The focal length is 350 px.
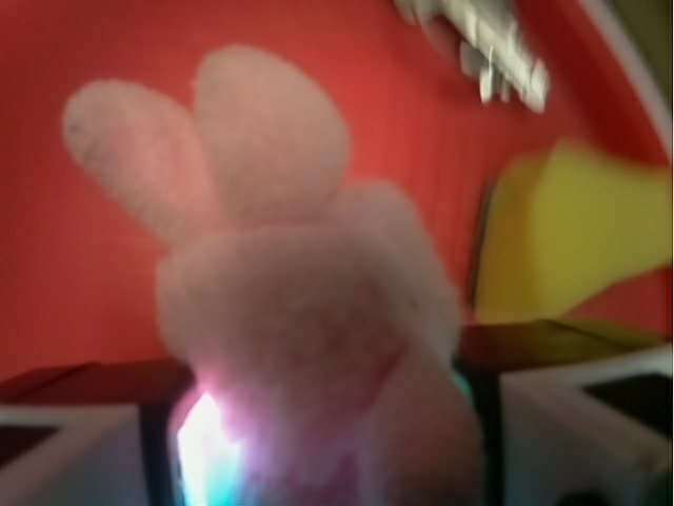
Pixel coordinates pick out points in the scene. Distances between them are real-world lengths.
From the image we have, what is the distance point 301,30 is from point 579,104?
10.1 centimetres

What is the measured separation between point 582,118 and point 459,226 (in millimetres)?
63

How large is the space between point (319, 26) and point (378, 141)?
0.042 meters

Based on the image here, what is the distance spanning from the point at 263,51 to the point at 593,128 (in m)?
0.118

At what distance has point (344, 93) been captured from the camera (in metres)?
0.109

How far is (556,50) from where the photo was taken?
0.366 ft

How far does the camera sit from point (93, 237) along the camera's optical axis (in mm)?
99

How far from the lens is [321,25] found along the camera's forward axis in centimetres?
10.9

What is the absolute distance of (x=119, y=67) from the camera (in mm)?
100

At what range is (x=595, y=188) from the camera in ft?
0.325

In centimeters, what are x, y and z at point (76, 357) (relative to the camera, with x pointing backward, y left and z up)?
(-9.8, 7.2, -3.0)

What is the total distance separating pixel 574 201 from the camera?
9.8 cm

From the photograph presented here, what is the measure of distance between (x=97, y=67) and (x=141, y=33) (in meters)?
0.017

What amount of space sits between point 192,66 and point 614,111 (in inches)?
5.67

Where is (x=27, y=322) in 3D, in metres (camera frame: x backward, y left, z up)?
(-0.097, 0.087, -0.019)

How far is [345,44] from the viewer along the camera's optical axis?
0.359ft

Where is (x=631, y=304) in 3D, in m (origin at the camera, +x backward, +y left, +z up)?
(-0.124, -0.120, -0.018)

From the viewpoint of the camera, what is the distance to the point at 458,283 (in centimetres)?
11.4
